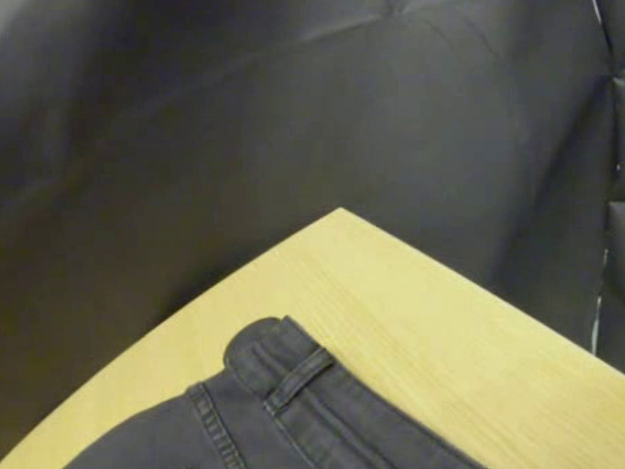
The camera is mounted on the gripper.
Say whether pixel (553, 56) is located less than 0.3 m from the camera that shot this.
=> No
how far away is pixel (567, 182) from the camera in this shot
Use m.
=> ~0.484 m
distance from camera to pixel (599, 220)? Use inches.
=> ~20.7 in
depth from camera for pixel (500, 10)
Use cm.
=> ~39.8 cm
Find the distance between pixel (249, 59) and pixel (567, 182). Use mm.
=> ~407 mm
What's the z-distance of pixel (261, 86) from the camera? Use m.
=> ~0.402 m
